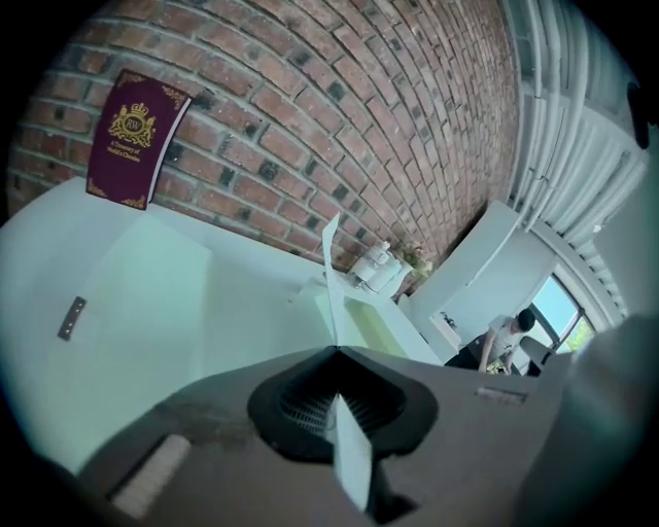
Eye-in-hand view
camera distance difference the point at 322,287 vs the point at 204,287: 0.133 m
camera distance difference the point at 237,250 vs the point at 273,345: 0.100 m
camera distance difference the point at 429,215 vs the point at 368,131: 0.380 m
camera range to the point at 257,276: 0.283 m
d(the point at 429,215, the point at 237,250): 0.829 m
